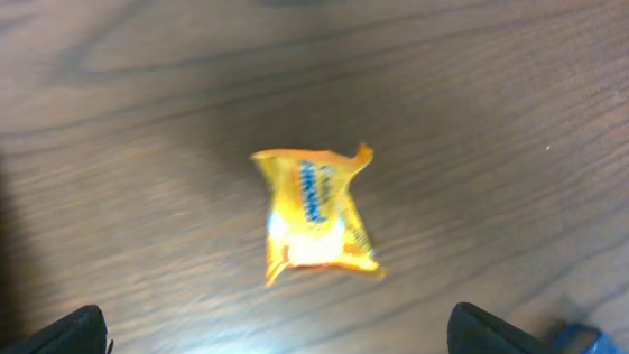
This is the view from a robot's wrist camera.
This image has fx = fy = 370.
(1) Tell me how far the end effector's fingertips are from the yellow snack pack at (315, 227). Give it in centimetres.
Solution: approximately 9.1 centimetres
